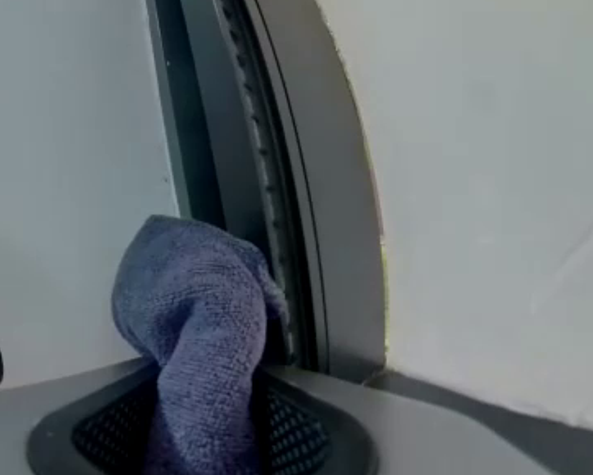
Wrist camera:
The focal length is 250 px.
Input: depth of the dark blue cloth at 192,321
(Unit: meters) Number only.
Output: 0.082
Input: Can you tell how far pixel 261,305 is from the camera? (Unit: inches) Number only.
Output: 3.8
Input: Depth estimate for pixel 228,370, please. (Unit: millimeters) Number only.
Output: 73
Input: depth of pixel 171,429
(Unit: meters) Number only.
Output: 0.063
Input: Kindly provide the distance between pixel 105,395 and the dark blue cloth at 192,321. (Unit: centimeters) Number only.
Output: 3.9
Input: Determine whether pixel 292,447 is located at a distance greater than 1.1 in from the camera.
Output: Yep.
